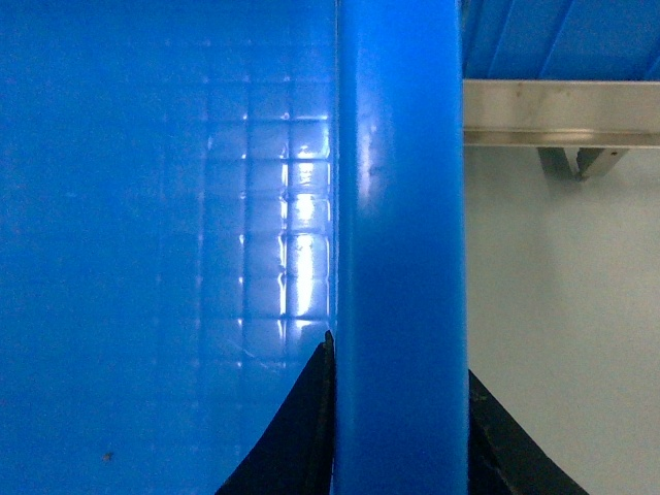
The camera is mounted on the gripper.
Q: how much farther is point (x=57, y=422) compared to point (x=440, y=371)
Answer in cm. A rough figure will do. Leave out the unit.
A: 14
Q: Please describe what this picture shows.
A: A large, smooth blue object fills the centre of the view in front of a shiny blue surface with grid lines, with dark gripper-like parts at the bottom and a metallic bar and a plain greyish area on the right.
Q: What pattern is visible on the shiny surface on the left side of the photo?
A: It has a grid of straight lines that resembles square tiles.
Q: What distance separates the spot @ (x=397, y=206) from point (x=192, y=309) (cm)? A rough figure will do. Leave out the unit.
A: 17
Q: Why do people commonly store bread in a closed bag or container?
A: A closed bag or container helps to keep the bread from drying out.
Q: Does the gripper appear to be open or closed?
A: It cannot be determined clearly.
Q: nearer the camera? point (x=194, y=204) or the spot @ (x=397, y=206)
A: spot @ (x=397, y=206)
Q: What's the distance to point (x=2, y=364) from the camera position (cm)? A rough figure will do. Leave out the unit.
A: 19
